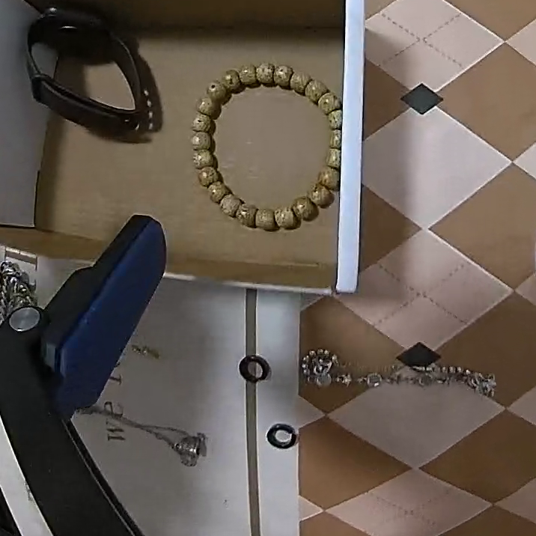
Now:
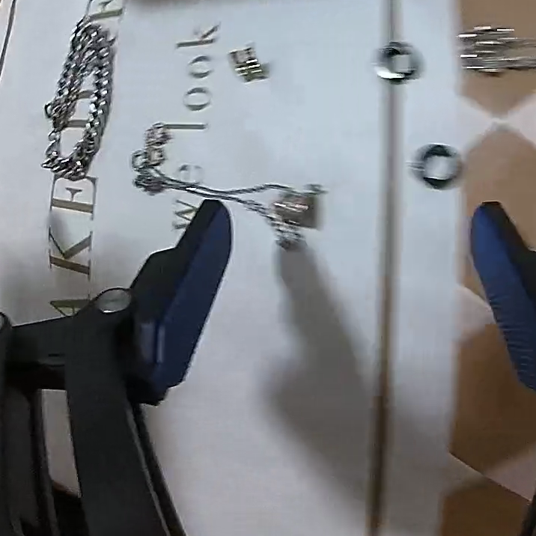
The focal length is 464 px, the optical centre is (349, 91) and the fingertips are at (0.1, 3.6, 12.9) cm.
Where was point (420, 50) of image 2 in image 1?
[271, 361]
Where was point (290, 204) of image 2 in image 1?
[188, 446]
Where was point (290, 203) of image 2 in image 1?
[187, 445]
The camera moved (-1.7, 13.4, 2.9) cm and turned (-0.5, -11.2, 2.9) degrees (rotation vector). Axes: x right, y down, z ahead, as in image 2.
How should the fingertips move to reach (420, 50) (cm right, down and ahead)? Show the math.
Match in image 1: (271, 361)
Lens distortion: too large to triangulate
Depth ≈ 15.4 cm
Right of the camera = (x - centre x) · depth / focal length = (420 - 349) · 15.4 / 464 = 2.4 cm
Down from the camera = (y - centre y) · depth / focal length = (50 - 91) · 15.4 / 464 = -1.4 cm
From the fingertips = (right, down, depth) - fingertips = (2.4, -1.4, 15.4) - (0.1, 3.6, 12.9) = (2.3, -5.0, 2.5) cm
Between the fingers? no
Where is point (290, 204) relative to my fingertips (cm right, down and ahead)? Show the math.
Match in image 1: (188, 446)
Lens distortion: too large to triangulate
Depth ≈ 14.9 cm
Right of the camera = (x - centre x) · depth / focal length = (290 - 349) · 14.9 / 464 = -1.9 cm
Down from the camera = (y - centre y) · depth / focal length = (204 - 91) · 14.9 / 464 = 3.6 cm
From the fingertips = (right, down, depth) - fingertips = (-1.9, 3.6, 14.9) - (0.1, 3.6, 12.9) = (-2.0, 0.0, 2.0) cm
Between the fingers? no
